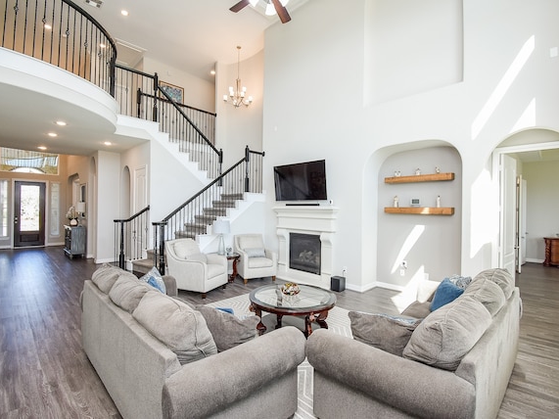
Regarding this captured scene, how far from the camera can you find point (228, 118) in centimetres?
895

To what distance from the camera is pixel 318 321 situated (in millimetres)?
3435

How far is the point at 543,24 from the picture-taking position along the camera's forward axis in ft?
11.6

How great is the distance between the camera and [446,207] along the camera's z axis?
4.70 metres

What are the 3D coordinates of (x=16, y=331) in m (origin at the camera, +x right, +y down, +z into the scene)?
(-3.06, 1.42, 3.41)

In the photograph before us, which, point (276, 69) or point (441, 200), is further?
point (276, 69)

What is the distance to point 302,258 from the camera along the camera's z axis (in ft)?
19.8

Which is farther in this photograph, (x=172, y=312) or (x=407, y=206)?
(x=407, y=206)

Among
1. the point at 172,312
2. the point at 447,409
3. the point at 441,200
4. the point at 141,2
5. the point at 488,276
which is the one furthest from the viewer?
the point at 141,2

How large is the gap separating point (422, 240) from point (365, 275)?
3.71ft

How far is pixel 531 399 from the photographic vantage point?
2.27 meters

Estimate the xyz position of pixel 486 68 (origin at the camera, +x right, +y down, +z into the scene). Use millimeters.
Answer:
(2731, -1868, 3907)

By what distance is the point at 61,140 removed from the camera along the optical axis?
641 cm

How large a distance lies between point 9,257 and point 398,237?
10234 millimetres

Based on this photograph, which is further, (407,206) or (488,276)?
(407,206)

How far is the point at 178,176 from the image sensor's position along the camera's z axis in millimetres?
7148

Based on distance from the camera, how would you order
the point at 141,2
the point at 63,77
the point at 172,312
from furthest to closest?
the point at 141,2 → the point at 63,77 → the point at 172,312

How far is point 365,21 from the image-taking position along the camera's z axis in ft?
17.2

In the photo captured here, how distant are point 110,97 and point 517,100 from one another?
19.7 ft

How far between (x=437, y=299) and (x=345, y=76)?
4329 mm

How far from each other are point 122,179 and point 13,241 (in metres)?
5.78

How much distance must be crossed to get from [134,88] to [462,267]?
952 centimetres

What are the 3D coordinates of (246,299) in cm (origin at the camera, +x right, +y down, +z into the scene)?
(-53, 143, 470)
